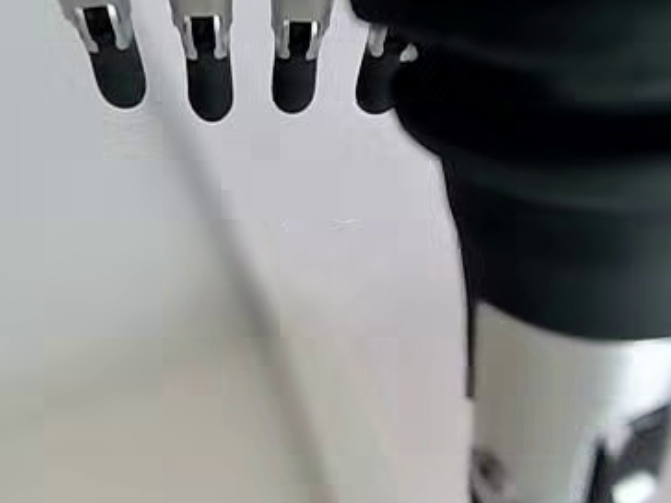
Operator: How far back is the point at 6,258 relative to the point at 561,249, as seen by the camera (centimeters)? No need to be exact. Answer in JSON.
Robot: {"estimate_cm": 44}
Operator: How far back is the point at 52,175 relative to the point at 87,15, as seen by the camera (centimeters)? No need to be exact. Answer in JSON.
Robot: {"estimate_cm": 34}
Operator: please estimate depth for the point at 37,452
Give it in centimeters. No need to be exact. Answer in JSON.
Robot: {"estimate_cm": 61}
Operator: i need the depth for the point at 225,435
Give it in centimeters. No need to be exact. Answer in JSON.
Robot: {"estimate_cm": 61}
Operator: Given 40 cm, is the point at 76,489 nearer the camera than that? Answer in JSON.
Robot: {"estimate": false}
